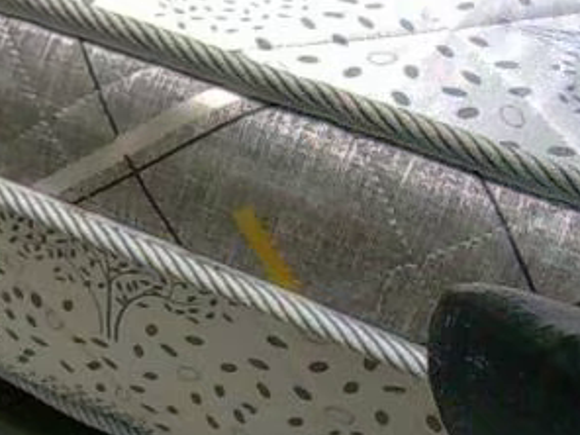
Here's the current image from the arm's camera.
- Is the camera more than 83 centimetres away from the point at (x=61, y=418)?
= No
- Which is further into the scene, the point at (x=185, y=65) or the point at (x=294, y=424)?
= point at (x=294, y=424)
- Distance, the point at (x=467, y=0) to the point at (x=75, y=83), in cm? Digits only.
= 16.4
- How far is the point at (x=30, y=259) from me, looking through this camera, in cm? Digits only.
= 32.1
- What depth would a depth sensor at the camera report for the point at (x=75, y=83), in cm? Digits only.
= 28.2
